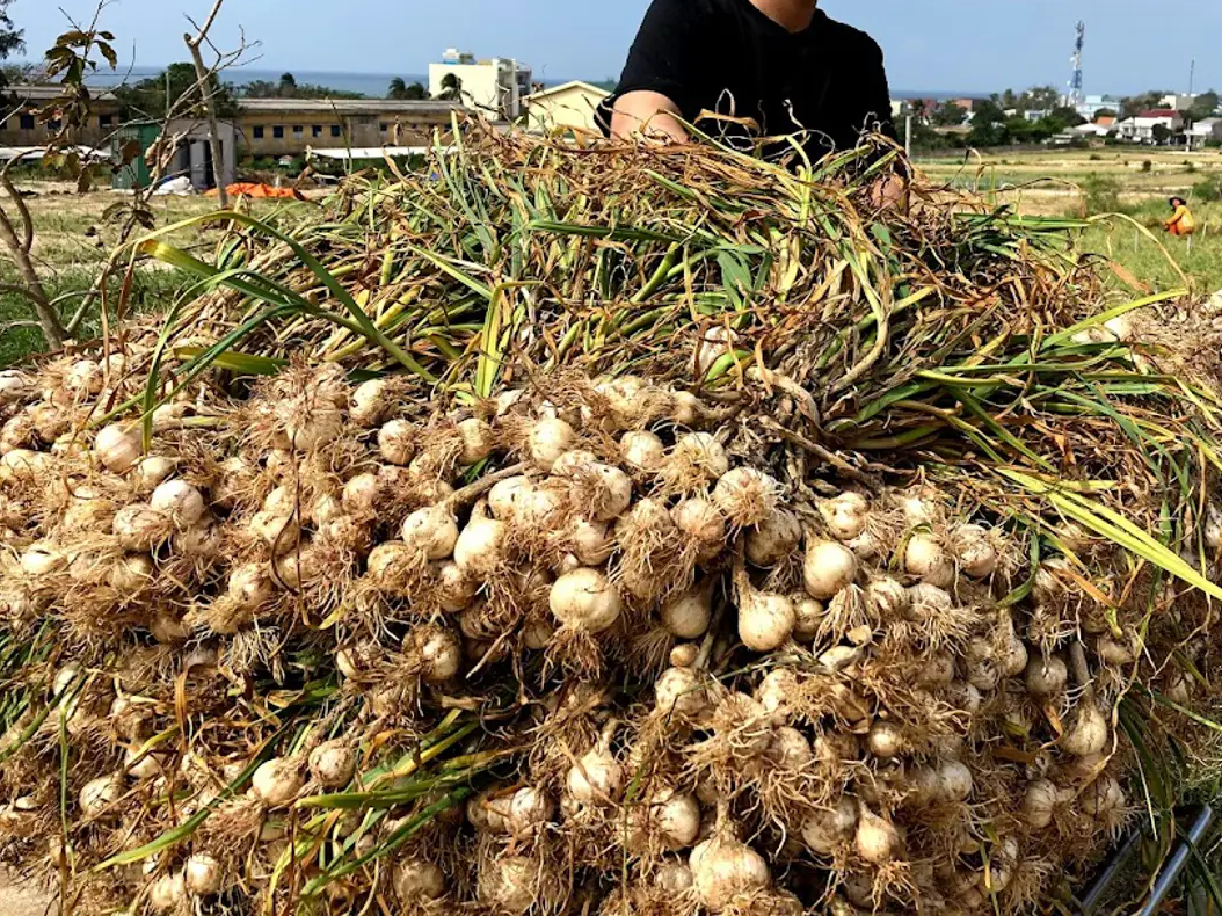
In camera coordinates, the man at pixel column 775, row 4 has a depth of 8.5 ft.
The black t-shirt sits 8.5 ft from the camera.
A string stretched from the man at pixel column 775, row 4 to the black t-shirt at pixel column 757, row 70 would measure 0.4 ft.
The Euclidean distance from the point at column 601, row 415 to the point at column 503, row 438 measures 0.3 ft.
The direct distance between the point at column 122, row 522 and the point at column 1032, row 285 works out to 3.3 ft.
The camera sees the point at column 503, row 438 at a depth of 5.1 ft.
